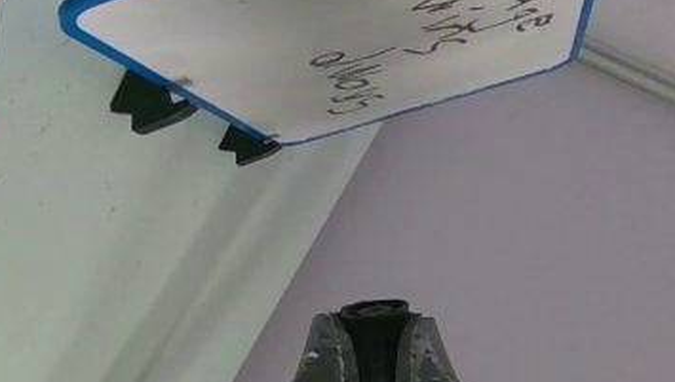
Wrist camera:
[request] So how far away from us is the point at (442, 217) in this picture?
[reply] 95.5 cm.
[request] Which is at a greater distance from the camera, the point at (424, 358) or the point at (299, 59)?
[reply] The point at (299, 59).
[request] Of the point at (246, 287) and the point at (84, 18), which has the smaller depth?
[reply] The point at (84, 18).
[request] Which sits in front relative to the camera, the point at (392, 352) or the point at (622, 276)?
[reply] The point at (392, 352).
